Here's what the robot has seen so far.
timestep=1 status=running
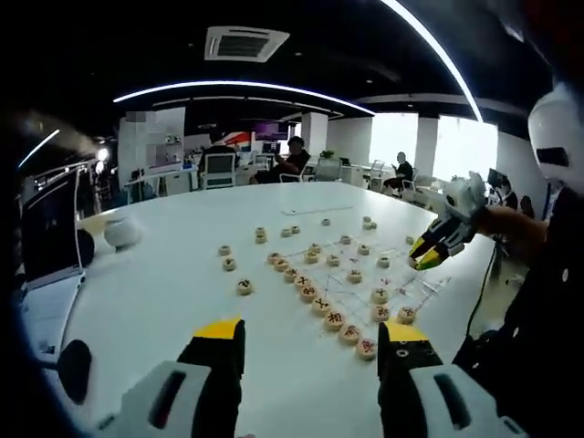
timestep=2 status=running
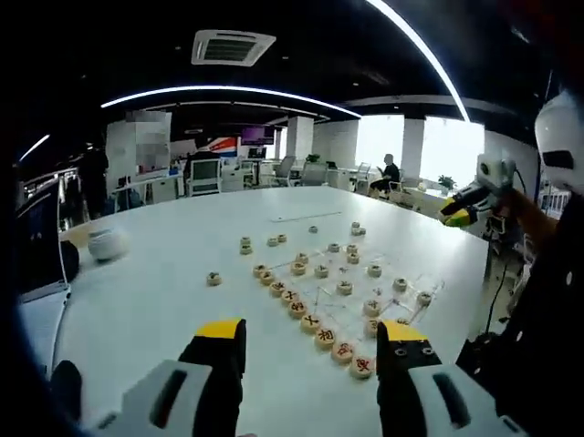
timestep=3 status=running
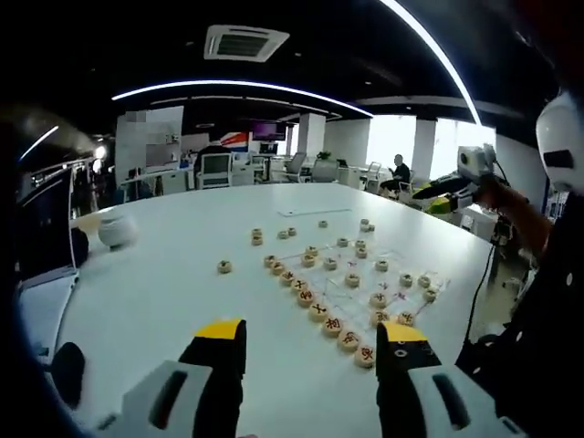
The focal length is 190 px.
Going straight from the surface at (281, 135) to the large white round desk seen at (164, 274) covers 323.0 cm.
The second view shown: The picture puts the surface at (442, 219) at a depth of 28.0 cm.
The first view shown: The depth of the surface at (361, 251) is 41.0 cm.
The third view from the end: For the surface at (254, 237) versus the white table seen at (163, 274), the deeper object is the surface at (254, 237).
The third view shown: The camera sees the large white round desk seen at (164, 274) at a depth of 27.9 cm.
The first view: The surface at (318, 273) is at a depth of 33.9 cm.
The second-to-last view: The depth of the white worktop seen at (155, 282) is 27.0 cm.
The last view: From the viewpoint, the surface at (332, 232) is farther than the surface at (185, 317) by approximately 31.2 cm.
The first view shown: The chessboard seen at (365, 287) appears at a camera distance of 30.5 cm.
